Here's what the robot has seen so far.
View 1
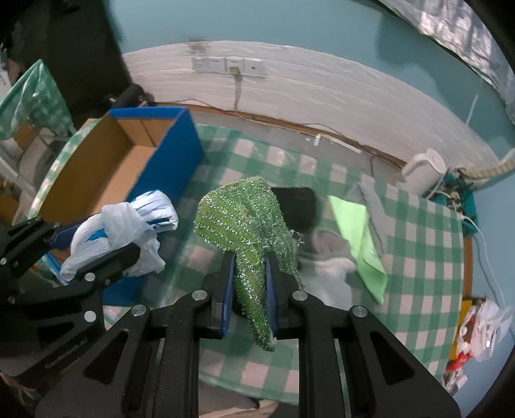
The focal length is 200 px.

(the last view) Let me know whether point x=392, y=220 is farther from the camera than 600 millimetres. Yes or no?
No
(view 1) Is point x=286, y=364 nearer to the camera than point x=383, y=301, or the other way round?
Point x=286, y=364
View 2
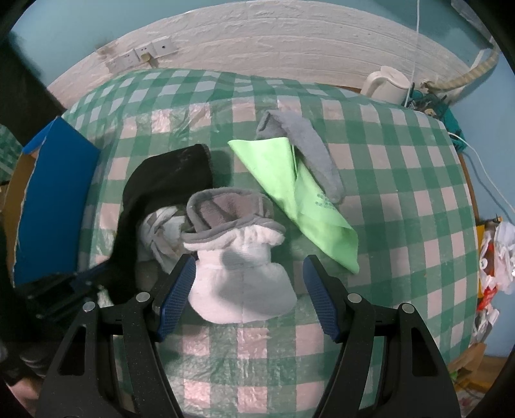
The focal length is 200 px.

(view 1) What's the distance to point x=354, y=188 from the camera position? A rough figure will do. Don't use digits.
Two hundred ninety-six millimetres
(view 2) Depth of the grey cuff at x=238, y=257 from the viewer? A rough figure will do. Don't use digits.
One hundred fifty millimetres
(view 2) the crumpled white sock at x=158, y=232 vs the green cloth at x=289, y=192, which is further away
The green cloth
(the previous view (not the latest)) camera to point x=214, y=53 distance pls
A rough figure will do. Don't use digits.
Six hundred forty-nine millimetres
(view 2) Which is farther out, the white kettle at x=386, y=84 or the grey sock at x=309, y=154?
The white kettle
